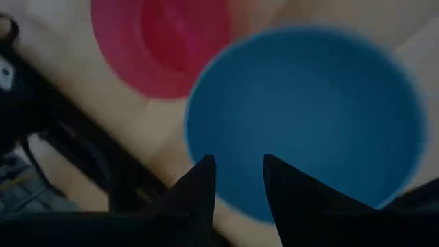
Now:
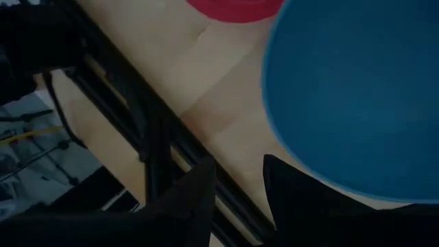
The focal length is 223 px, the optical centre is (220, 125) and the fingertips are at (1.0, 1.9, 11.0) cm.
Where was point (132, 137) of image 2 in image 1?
[104, 184]
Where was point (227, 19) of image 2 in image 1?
[159, 95]
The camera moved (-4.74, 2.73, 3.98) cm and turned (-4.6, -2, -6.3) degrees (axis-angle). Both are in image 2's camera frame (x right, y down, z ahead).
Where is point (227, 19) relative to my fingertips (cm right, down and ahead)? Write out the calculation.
In image 1: (159, 95)
Lens distortion: small
Without the rotation = (159, 95) rotated by (4.6, 2, 6.3) degrees = (171, 71)
Shift in x = 171 − 227 = -56 px
Pixels from centre = 171 − 220 = -49 px
Depth = (focal length × move right − pixels from centre × move ahead) ÷ shift = (223 × (-4.74) − (-49) × 3.98) ÷ (-56) = (-1057.02 − (-195.02)) ÷ (-56) = -862 ÷ (-56) = 15.4 cm
Right of the camera = (x − centre x) × depth ÷ focal length = (227 − 220) × 15.4 ÷ 223 = 0.5 cm
Down from the camera = (y − centre y) × depth ÷ focal length = (19 − 125) × 15.4 ÷ 223 = -7.3 cm
From the fingertips = (right, down, depth) − fingertips = (0.5, -7.3, 15.4) − (1.0, 1.9, 11.0) = (-0.5, -9.2, 4.4) cm
Would closing now pinch that exact spot? no
